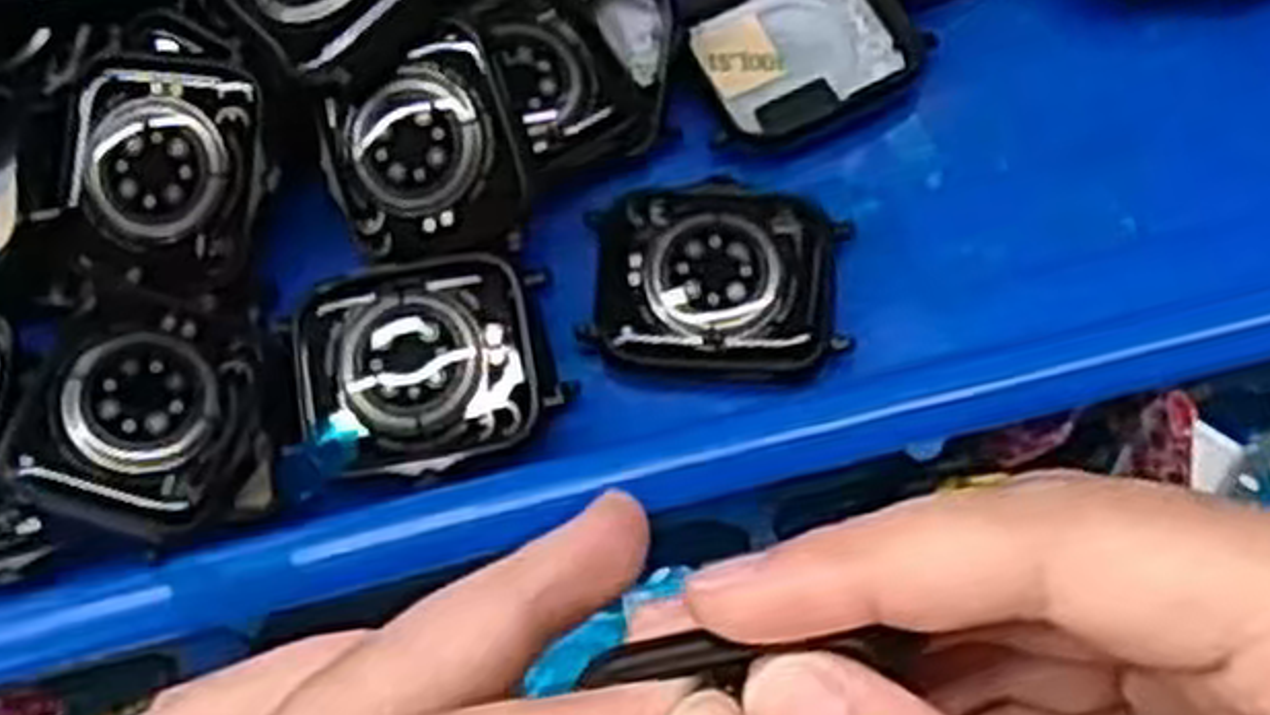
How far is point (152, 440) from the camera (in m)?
0.257
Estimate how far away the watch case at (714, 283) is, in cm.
28.8
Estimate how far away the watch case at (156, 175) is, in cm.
28.2
